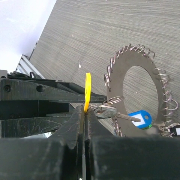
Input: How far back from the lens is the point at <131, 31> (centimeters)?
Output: About 35.3 centimeters.
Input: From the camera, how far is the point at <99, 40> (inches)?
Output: About 16.4 inches.
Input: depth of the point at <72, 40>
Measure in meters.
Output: About 0.499 meters.
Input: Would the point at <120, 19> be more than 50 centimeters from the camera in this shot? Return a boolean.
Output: False
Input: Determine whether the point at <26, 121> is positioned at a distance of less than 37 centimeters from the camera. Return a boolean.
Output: True
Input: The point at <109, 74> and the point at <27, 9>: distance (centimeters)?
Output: About 64.7 centimeters.
